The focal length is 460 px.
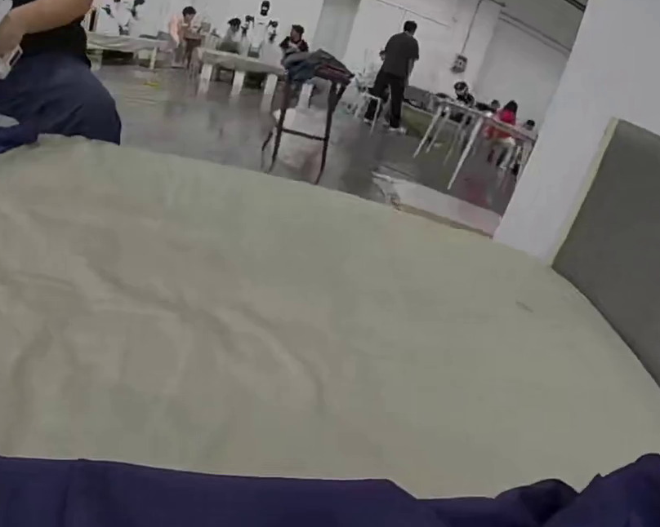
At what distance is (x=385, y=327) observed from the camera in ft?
1.58

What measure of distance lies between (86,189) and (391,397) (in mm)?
479

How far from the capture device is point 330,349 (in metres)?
0.41

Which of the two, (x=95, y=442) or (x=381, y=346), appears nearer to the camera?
(x=95, y=442)

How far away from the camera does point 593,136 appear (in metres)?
1.15

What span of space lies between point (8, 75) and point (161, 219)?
2.544 feet

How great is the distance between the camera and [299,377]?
36.0 centimetres

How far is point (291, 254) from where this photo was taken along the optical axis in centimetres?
56.8

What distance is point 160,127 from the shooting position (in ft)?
10.49

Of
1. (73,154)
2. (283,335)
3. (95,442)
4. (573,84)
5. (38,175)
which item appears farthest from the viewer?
(573,84)

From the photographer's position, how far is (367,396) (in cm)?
36.9

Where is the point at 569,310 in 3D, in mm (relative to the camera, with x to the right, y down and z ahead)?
(442, 67, 790)

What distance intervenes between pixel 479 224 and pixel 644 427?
2.85m

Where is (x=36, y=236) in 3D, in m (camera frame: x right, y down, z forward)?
(-0.304, -0.041, 0.424)

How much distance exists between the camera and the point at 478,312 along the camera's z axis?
0.61m

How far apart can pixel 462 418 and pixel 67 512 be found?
32.9cm

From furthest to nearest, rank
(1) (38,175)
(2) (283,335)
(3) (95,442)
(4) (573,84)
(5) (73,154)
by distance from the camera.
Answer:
1. (4) (573,84)
2. (5) (73,154)
3. (1) (38,175)
4. (2) (283,335)
5. (3) (95,442)

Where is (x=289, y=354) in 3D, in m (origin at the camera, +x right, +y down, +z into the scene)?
(-0.034, 0.076, 0.383)

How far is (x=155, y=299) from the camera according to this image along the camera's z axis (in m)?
0.39

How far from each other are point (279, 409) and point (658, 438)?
0.53 m

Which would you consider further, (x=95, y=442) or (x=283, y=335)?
(x=283, y=335)

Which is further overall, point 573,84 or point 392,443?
point 573,84

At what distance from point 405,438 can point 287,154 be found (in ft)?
9.24
